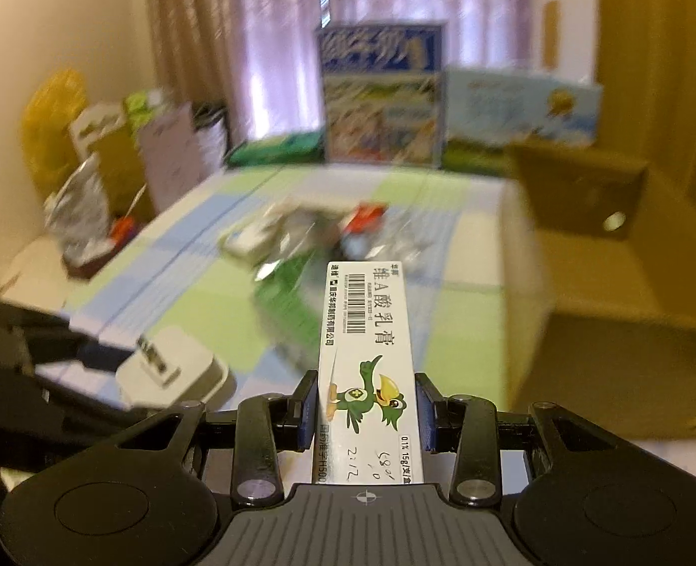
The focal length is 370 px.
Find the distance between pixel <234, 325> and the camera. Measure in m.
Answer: Close to 0.379m.
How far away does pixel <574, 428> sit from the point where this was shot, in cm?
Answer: About 7.3cm.
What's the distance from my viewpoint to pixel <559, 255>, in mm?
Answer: I'd say 432mm.
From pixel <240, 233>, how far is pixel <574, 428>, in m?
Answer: Close to 0.465m.
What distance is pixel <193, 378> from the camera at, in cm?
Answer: Approximately 18.3cm.
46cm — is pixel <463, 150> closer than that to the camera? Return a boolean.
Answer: false
